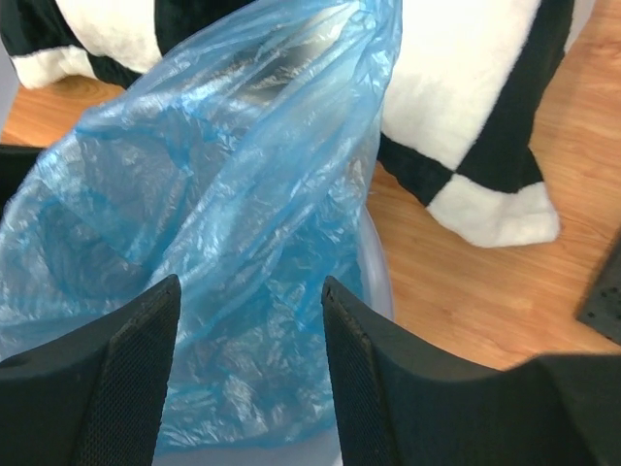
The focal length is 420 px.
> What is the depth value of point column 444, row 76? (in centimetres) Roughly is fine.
31 centimetres
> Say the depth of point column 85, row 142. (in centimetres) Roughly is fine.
24 centimetres
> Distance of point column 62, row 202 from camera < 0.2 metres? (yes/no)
No
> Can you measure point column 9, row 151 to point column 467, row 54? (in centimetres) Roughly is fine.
33 centimetres
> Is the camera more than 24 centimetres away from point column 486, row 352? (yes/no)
Yes
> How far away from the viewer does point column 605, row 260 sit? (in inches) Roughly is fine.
16 inches
